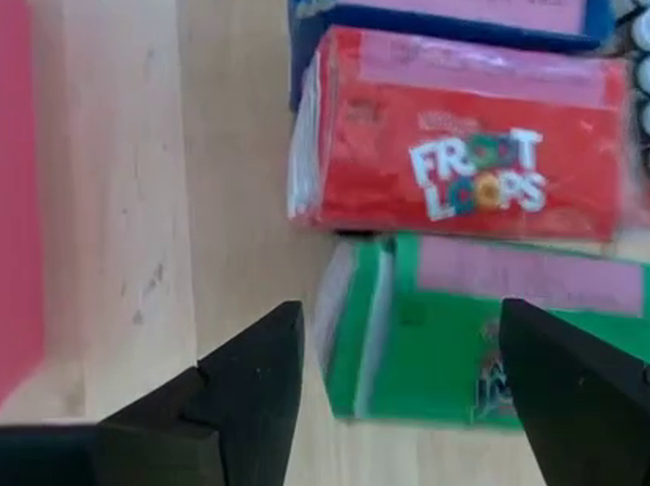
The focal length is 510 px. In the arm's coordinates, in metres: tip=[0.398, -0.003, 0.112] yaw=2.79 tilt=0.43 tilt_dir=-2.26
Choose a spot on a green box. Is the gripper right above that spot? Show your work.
Green box: pixel (498, 351)
Where the gripper would land: (399, 316)
Gap right in the picture: about 0.021 m
Gap up in the picture: about -0.007 m
Picture right, in the arm's axes = (cos(yaw), sin(yaw)) = (cos(2.79), sin(2.79)) = (-0.939, 0.344)
Picture up, in the arm's axes = (-sin(yaw), cos(yaw)) = (-0.344, -0.939)
Move = gap right * picture right + gap up * picture up = 0.021 * (-0.939, 0.344) + (-0.007) * (-0.344, -0.939) = (-0.017, 0.014) m
Goal = tip + move = (0.398, -0.003) + (-0.017, 0.014) = (0.381, 0.011) m
Length of the move = sqrt((-0.017)^2 + 0.014^2) = 0.022 m
Lined up (within 0.02 m)? 0.022 >= 0.02, so no
